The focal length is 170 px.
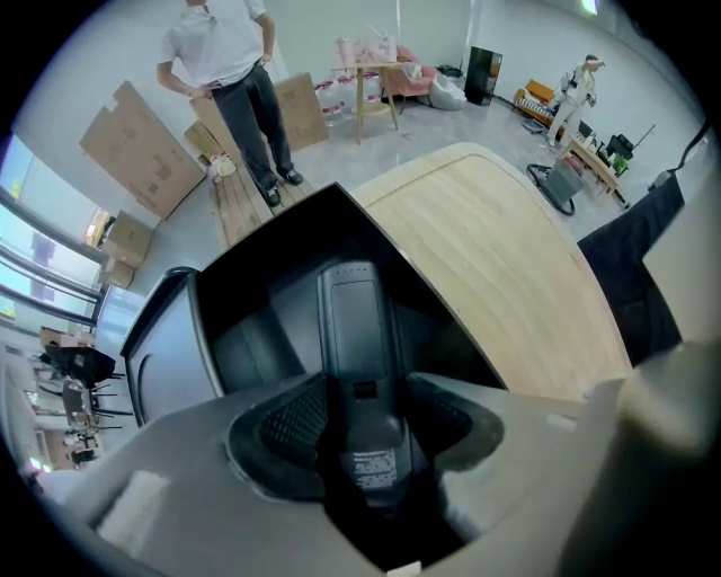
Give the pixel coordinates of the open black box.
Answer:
[159, 362]

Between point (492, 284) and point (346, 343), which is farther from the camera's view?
point (492, 284)

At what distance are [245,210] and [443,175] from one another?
1.242 meters

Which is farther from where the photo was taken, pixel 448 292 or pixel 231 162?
pixel 231 162

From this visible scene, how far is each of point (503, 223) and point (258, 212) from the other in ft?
3.905

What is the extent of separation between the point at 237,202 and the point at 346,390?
145.8 centimetres

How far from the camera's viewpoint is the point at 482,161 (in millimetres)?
184

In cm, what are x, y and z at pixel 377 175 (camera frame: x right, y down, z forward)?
(11.8, -87.5, 115.3)

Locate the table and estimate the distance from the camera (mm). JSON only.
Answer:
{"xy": [507, 272], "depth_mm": 139}

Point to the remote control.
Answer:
[352, 321]

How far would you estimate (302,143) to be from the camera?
4.445ft

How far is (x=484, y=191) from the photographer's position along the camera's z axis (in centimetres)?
16.8

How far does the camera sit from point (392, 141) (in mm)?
1275

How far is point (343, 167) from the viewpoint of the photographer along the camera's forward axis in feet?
4.022

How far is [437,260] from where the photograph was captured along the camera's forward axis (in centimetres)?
14.8

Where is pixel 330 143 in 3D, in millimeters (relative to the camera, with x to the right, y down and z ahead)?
(-317, -1455, 1373)

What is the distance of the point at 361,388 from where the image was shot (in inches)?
3.18

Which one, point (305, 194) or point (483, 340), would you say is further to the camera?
point (305, 194)

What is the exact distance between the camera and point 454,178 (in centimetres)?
17.6

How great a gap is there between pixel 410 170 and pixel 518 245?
15.5cm
